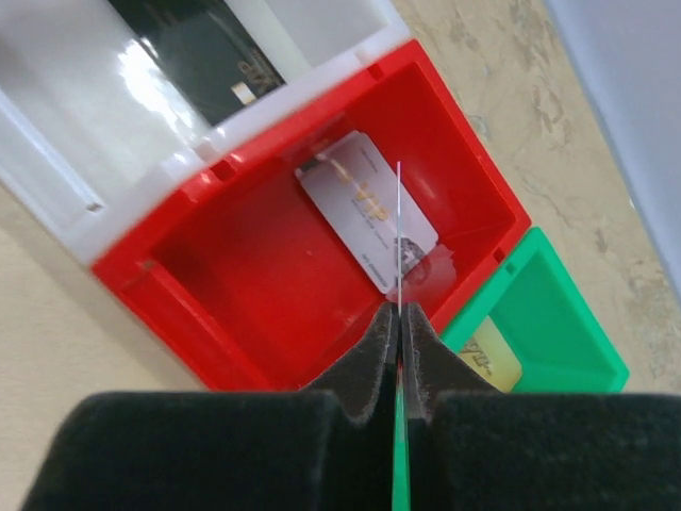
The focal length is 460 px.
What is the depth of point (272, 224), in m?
0.261
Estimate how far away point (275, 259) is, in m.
0.259
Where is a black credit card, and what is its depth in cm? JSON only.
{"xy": [199, 45], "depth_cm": 24.9}
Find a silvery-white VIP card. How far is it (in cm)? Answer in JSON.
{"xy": [350, 183], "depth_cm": 28.3}
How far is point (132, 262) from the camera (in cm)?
18.4
